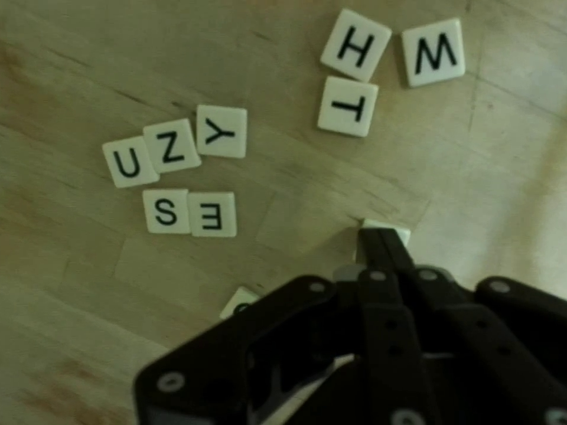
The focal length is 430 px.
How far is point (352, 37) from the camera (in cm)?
14.7
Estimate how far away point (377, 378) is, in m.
0.08
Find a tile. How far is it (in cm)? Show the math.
Pixel: (360, 36)
Edges: (330, 34), (380, 57)
Span in pixels = sqrt((380 - 330)^2 + (57 - 34)^2) = 55 px
Physical span: about 1.9 cm
Distance = focal length * physical span / span in pixels = 430 * 1.9 / 55 = 14.9 cm
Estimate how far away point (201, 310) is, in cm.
19.7
